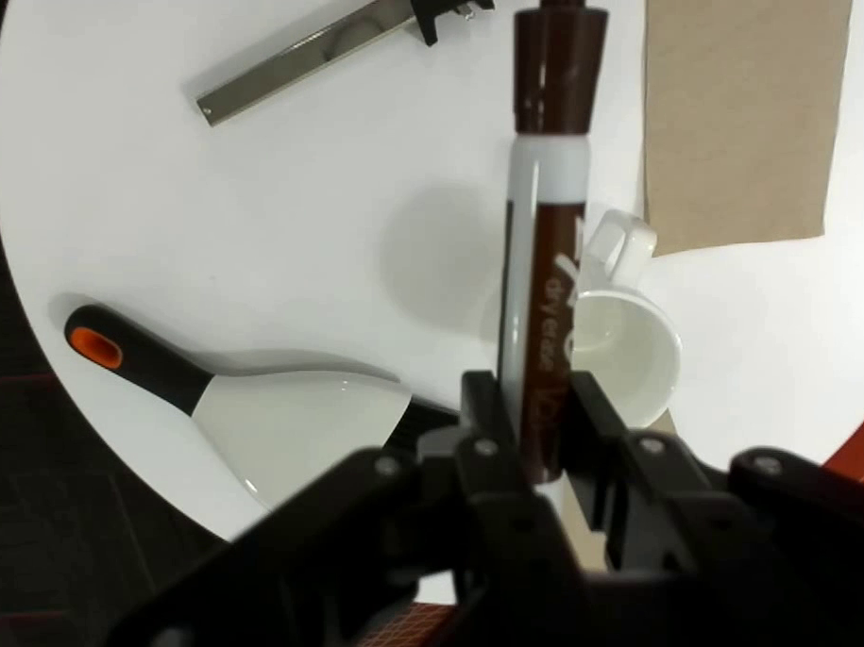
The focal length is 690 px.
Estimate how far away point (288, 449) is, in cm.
46.9
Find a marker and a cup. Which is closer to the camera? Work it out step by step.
Marker: pixel (560, 29), depth ≈ 12.5 cm
Cup: pixel (627, 340), depth ≈ 39.4 cm
Depths: 12.5 < 39.4
Answer: marker
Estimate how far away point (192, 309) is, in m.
0.460
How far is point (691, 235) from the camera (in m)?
0.422
